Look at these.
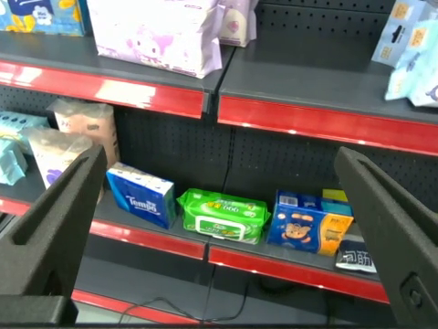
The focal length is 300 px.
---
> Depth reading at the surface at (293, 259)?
67.0 cm.
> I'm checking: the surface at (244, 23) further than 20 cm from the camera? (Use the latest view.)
Yes.
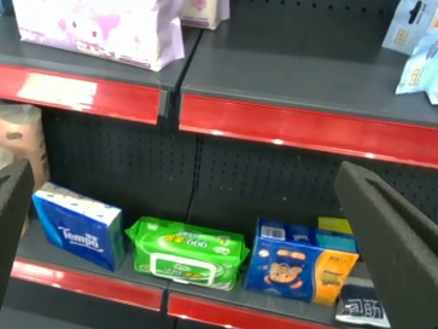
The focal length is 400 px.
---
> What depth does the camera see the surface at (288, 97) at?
44.2 cm.
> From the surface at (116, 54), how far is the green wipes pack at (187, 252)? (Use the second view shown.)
32.7 cm.
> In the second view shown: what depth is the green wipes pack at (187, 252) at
63.1 cm.
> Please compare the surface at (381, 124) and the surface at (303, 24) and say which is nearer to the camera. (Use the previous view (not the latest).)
The surface at (381, 124).
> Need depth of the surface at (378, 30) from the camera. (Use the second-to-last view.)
59.7 cm.
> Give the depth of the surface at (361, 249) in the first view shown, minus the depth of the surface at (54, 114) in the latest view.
-11.4 cm.
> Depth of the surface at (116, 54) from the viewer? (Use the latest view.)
45.7 cm.
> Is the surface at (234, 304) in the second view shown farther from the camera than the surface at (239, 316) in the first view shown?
No.
